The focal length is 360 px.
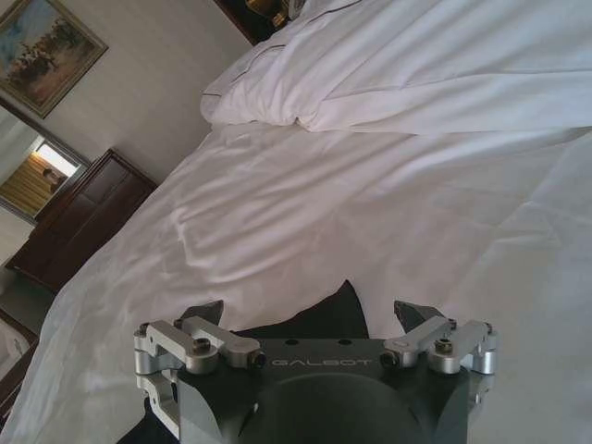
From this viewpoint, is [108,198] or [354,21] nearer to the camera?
[354,21]

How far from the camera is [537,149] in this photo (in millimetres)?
283

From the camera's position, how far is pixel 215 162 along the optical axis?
3.310 feet

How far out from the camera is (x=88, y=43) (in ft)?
9.62

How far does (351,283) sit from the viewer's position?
0.34m

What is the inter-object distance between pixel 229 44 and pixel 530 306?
12.003 feet

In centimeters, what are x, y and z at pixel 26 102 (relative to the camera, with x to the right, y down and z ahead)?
(-212.1, -98.3, 286.2)

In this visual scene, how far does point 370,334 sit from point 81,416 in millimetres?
532

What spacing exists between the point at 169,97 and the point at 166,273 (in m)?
2.96

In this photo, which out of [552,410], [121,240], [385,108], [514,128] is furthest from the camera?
[121,240]

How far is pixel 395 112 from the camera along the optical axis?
42.1 cm

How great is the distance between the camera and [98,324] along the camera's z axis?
843mm

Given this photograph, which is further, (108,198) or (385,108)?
(108,198)

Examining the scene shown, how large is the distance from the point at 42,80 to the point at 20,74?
0.455 ft

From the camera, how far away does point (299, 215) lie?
0.50 metres

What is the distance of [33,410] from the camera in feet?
2.58

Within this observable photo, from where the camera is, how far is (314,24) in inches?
25.11

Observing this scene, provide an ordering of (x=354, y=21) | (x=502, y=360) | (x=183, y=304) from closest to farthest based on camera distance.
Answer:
1. (x=502, y=360)
2. (x=354, y=21)
3. (x=183, y=304)

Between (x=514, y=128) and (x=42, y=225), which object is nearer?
(x=514, y=128)

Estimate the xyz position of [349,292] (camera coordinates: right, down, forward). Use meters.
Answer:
(0.052, 0.061, 0.330)

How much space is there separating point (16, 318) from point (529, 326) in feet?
10.46

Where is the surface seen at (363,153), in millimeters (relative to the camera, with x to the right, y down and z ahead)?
(91, -93, 468)

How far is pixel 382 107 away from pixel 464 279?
0.25 meters
